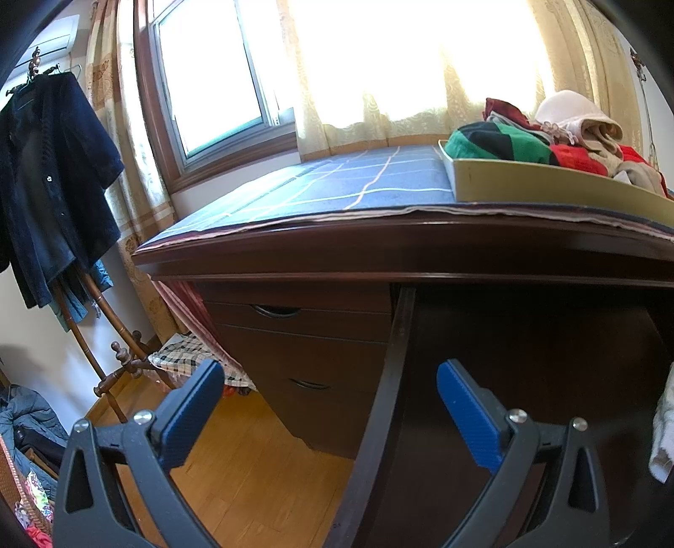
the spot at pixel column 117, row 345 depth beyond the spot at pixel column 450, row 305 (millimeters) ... 551
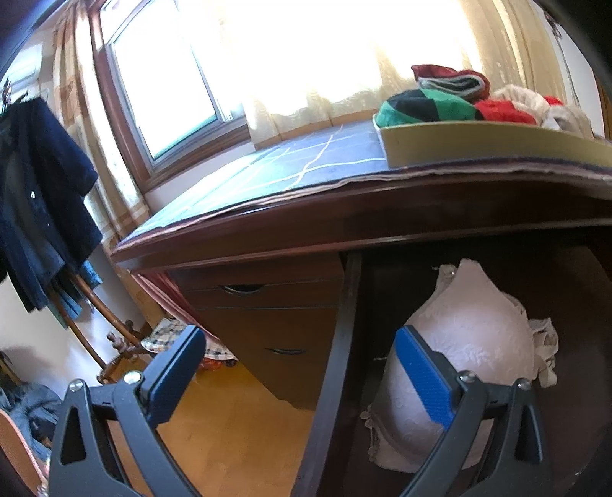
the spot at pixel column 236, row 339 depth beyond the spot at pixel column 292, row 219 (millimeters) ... 251
